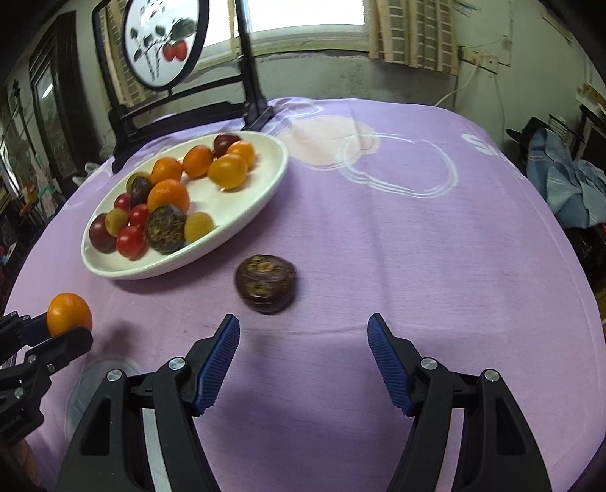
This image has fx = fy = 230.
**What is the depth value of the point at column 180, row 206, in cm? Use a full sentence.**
The distance from the camera to the point at column 180, row 206 is 19.1 centimetres.

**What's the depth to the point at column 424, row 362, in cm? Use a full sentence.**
The range from the camera to the point at column 424, row 362 is 7.2 centimetres.

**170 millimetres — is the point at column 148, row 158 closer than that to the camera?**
No.

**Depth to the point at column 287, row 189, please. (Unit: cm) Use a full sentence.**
The camera sees the point at column 287, row 189 at a depth of 23.0 centimetres.

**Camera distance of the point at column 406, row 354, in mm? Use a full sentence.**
The point at column 406, row 354 is at a depth of 81 millimetres.

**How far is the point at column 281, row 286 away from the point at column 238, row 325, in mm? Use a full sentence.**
The distance of the point at column 281, row 286 from the point at column 238, row 325 is about 37 millimetres.

